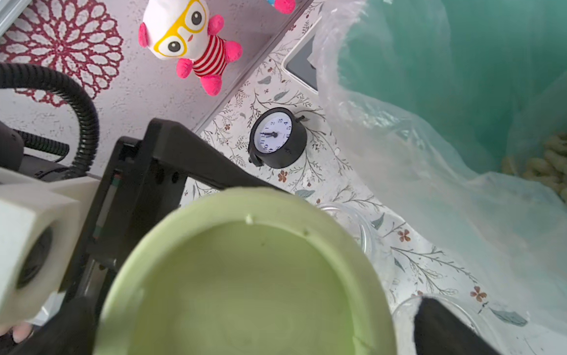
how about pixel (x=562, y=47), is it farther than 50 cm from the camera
Nope
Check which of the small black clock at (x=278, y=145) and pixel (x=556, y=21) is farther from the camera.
Looks like the small black clock at (x=278, y=145).
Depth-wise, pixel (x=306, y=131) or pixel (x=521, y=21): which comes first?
Pixel (x=521, y=21) is nearer.
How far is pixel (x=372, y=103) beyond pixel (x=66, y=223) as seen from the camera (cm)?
Around 7.1 cm deeper.
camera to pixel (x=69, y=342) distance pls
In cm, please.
8.2 cm, roughly.
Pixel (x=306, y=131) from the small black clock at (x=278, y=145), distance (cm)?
They're about 5.7 cm apart.
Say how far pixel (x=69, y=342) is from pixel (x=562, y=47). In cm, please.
About 37.6 cm, straight-line.
